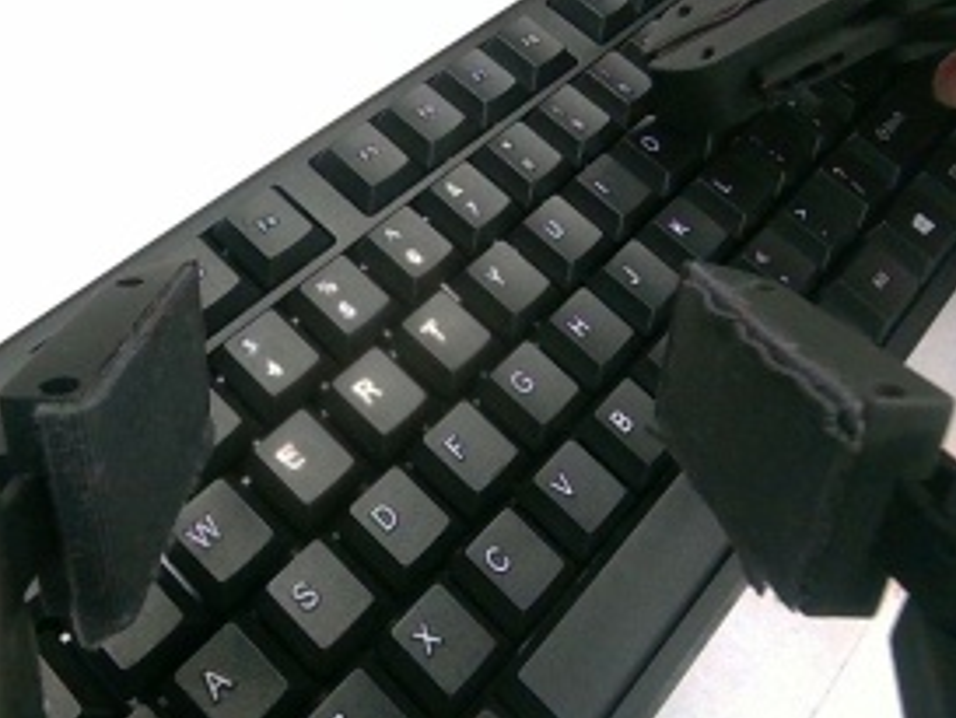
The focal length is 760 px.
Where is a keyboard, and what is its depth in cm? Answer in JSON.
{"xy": [449, 586], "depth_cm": 13.0}
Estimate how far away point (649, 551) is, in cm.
13.7
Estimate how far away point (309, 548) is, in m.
0.127
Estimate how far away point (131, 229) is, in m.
0.174
